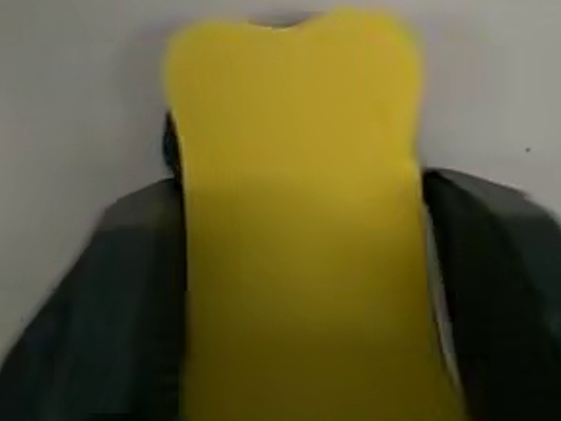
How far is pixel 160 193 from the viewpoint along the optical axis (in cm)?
8.7

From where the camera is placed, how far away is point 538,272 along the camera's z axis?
7.2 cm

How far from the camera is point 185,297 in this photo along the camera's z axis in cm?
8.8

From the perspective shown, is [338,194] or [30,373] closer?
[30,373]

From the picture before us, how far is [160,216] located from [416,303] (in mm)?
32

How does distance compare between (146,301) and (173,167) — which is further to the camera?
(173,167)

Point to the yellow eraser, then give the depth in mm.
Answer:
(297,251), 90 mm

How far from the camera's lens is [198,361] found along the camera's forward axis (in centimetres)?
8.7

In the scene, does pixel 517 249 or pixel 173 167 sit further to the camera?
pixel 173 167

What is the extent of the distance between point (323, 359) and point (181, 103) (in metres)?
0.03

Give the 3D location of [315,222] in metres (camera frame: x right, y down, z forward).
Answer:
(0.004, 0.001, 0.091)

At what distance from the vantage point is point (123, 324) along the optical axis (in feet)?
0.22

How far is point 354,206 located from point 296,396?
2.3 centimetres

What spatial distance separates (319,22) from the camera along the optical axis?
0.10 metres

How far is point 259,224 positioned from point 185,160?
1.2 centimetres

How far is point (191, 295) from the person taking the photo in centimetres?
8.9

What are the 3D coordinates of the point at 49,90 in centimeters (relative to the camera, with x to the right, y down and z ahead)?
(-3.7, -1.9, 11.9)

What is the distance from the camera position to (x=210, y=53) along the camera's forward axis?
0.309 feet
